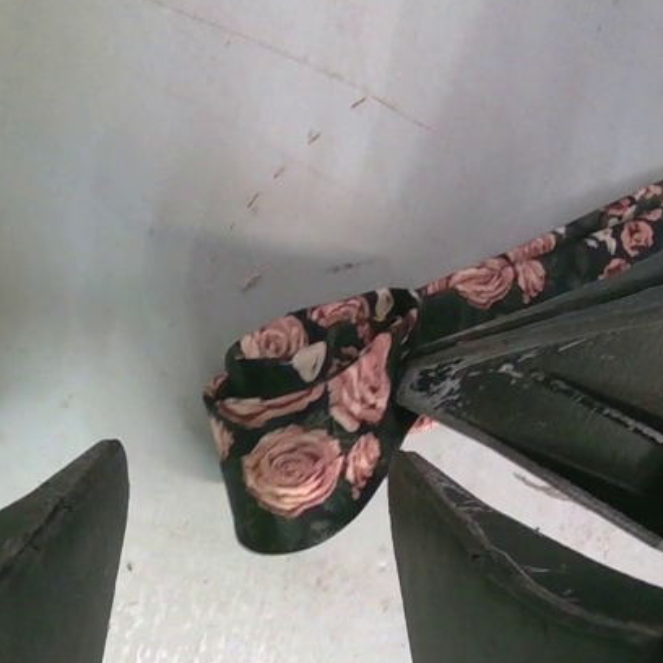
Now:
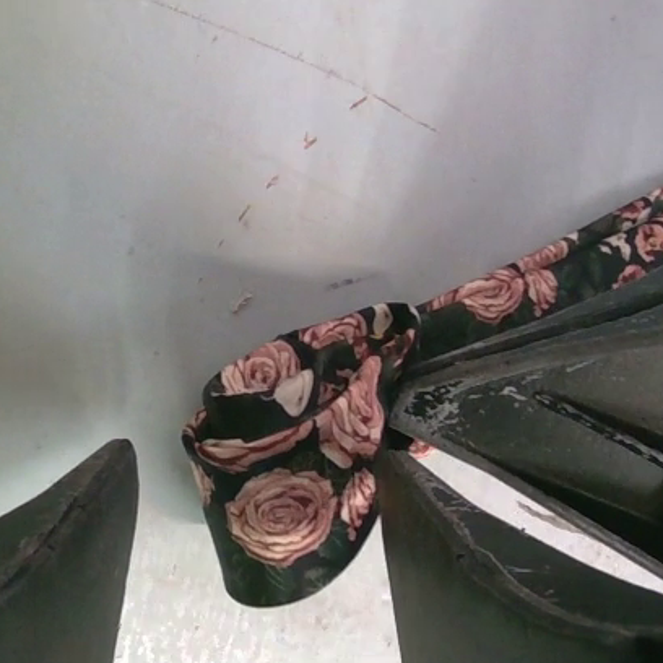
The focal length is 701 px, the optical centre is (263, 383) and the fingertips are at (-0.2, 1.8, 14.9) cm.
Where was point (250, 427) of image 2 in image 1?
[268, 388]
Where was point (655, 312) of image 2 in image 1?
[641, 295]
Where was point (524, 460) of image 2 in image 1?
[520, 434]
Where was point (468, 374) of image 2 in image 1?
[469, 353]
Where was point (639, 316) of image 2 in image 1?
[626, 299]
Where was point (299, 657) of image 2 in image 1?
[301, 615]
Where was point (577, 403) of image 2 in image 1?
[569, 380]
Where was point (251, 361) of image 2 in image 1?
[265, 333]
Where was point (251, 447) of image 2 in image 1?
[268, 405]
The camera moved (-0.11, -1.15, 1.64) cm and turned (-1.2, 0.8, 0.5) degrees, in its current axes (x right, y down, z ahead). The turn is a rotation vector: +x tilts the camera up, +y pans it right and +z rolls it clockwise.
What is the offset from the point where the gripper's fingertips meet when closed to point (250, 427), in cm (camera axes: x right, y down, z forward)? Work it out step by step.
Same point in image 1: (268, 388)
Lens distortion: small
Without the rotation = (268, 388) rotated by (1.2, -0.8, -0.5) degrees = (258, 373)
Disparity in y = 373 − 427 = -54 px
Pixels from centre = 373 − 383 = -10 px
Depth = (focal length × move down − pixels from centre × move ahead) / disparity = (701 × (-1.15) − (-10) × 1.64) / (-54) = (-806.15 − (-16.4)) / (-54) = -789.75 / (-54) = 14.6 cm
Right of the camera = (x − centre x) × depth / focal length = (250 − 263) × 14.6 / 701 = -0.3 cm
Down from the camera = (y − centre y) × depth / focal length = (427 − 383) × 14.6 / 701 = 0.9 cm
From the fingertips = (right, down, depth) − fingertips = (-0.3, 0.9, 14.6) − (-0.2, 1.8, 14.9) = (-0.1, -0.9, -0.3) cm
Between the fingers? yes
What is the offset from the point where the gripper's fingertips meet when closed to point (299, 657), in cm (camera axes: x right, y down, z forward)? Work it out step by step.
Same point in image 1: (301, 615)
Lens distortion: small
Without the rotation = (301, 615) rotated by (1.2, -0.8, -0.5) degrees = (293, 598)
Disparity in y = 598 − 657 = -59 px
Pixels from centre = 598 − 383 = 215 px
Depth = (focal length × move down − pixels from centre × move ahead) / disparity = (701 × (-1.15) − 215 × 1.64) / (-59) = (-806.15 − 352.6) / (-59) = -1158.75 / (-59) = 19.6 cm
Right of the camera = (x − centre x) × depth / focal length = (299 − 263) × 19.6 / 701 = 1.0 cm
Down from the camera = (y − centre y) × depth / focal length = (657 − 383) × 19.6 / 701 = 7.7 cm
From the fingertips = (right, down, depth) − fingertips = (1.0, 7.7, 19.6) − (-0.2, 1.8, 14.9) = (1.2, 5.9, 4.7) cm
Between the fingers? no
